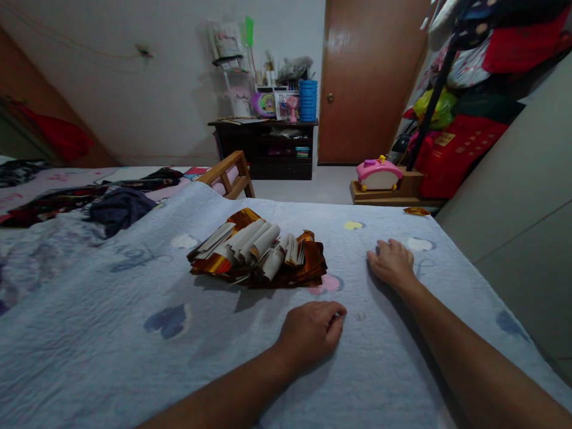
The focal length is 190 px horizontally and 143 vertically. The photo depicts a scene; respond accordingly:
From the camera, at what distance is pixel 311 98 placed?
54.66 inches

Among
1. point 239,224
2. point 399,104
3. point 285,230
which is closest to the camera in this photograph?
point 239,224

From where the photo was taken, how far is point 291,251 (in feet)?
1.158

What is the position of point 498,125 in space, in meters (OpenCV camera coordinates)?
(0.849, -0.475, 0.664)

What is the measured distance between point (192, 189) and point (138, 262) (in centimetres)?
32.1

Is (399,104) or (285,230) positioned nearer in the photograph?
(285,230)

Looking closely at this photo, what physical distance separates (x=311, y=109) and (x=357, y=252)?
1601 mm

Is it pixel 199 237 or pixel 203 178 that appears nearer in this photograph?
pixel 199 237

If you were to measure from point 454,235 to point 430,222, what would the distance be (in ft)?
1.944

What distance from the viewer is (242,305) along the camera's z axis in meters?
0.364

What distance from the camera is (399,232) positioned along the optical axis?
50.1 cm

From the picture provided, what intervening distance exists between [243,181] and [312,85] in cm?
112.2

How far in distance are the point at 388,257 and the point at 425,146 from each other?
0.934 metres

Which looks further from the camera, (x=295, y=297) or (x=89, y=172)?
(x=89, y=172)

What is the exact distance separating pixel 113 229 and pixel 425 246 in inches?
30.91

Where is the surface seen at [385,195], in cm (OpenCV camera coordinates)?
(60.4, -15.3, 108.4)

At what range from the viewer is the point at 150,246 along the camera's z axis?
1.488ft

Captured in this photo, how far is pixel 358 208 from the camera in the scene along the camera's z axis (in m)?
0.613

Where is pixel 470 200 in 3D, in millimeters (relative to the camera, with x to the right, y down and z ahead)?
(901, -90, 837)

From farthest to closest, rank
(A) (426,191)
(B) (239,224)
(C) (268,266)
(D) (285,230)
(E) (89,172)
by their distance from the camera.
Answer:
1. (E) (89,172)
2. (A) (426,191)
3. (D) (285,230)
4. (B) (239,224)
5. (C) (268,266)

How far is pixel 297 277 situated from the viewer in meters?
0.379

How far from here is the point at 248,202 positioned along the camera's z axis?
69.6cm

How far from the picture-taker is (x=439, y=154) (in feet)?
2.821
